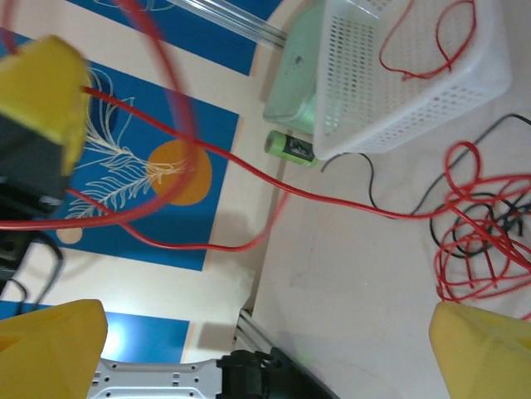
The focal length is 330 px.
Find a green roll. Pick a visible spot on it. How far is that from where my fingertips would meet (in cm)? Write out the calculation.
Where the fingertips would meet: pixel (268, 316), depth: about 9.4 cm
Green roll: pixel (283, 145), depth: about 65.0 cm
Ahead = object depth - fingertip depth = 65.0 - 9.4 = 55.6 cm
Right of the fingertips: about 3.7 cm
Down from the fingertips: about -14.0 cm
Distance = sqrt(ahead^2 + right^2 + down^2) = sqrt(55.6^2 + 3.7^2 + (-14.0)^2) = 57.5 cm
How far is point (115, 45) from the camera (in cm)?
73.6
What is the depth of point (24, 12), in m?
0.669
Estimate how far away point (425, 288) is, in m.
0.382
